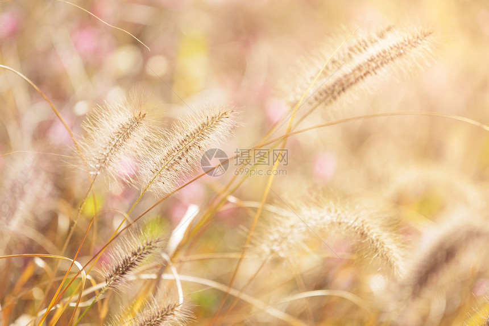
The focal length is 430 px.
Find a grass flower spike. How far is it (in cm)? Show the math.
Pixel: (185, 147)
Opposite edges: (143, 186), (228, 108)
Apparent size = sqrt((228 - 143)^2 + (186 - 108)^2) = 115 px
Actual size ≈ 9.0 cm
Distance = focal length * actual size / apparent size = 430 * 9.0 / 115 = 33.7 cm
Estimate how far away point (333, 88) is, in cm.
41.6
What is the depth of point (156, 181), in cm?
33.1
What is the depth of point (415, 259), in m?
0.48
